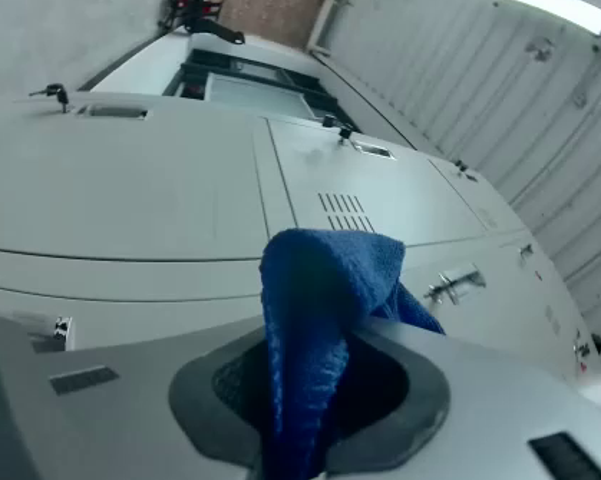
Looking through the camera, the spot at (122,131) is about 206 millimetres away.
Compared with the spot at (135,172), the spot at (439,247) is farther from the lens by 100 millimetres.
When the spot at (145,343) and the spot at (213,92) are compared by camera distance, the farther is the spot at (213,92).
